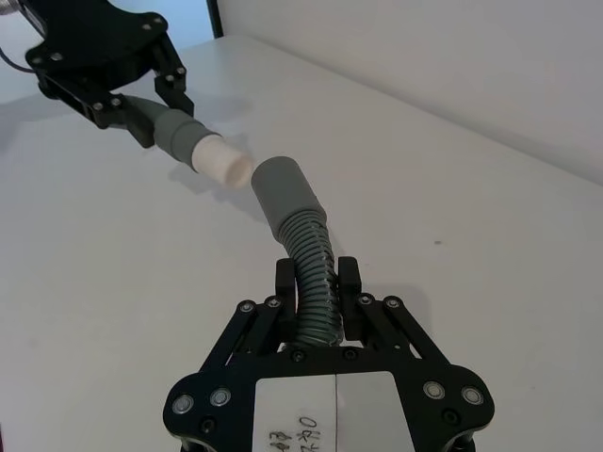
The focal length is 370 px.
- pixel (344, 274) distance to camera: 16.2 centimeters
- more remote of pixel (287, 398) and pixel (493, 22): pixel (493, 22)
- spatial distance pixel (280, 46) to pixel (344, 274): 61.3 centimeters
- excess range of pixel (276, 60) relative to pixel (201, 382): 49.7 centimeters
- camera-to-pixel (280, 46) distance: 66.5 centimeters
